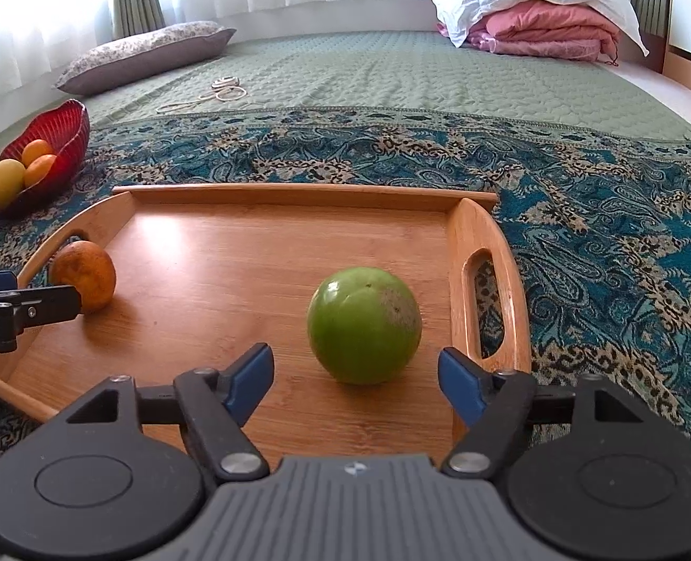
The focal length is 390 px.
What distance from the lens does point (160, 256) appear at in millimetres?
295

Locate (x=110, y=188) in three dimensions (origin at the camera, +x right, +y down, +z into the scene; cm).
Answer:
(-28.7, -10.7, 40.5)

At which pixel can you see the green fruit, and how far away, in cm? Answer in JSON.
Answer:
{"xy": [364, 325], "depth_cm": 17.4}

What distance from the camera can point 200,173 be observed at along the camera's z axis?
1.360 feet

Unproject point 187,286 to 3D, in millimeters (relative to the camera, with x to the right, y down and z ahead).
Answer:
(-114, 5, 267)

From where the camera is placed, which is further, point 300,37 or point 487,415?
point 300,37

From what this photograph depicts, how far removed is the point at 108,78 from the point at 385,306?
54.62 inches

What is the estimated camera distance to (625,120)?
20.80 inches

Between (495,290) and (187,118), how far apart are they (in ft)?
1.86

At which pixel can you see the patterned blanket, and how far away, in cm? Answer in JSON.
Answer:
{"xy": [624, 248], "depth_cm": 27.1}

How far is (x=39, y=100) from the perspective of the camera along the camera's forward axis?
3.299ft

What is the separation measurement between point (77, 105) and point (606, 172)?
2.429 feet

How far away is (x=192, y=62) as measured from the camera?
1.12m

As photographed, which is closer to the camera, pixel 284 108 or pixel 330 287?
pixel 330 287

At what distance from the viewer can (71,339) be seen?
0.23 m

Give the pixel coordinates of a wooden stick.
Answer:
[10,392]

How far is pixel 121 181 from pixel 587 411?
504 mm

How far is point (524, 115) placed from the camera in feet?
1.75

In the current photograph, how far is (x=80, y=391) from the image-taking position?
0.657ft
